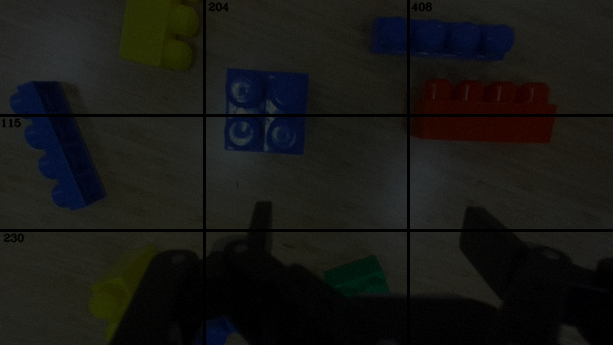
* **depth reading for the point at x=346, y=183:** 39 centimetres.
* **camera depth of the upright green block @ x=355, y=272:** 38 centimetres.
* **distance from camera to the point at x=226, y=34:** 35 centimetres.
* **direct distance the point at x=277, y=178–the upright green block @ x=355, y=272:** 13 centimetres.
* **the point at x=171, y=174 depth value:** 38 centimetres.
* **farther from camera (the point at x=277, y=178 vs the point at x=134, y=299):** The point at x=277, y=178.
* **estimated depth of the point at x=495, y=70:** 36 centimetres.
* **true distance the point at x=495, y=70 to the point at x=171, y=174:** 36 centimetres.
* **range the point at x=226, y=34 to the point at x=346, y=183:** 20 centimetres.
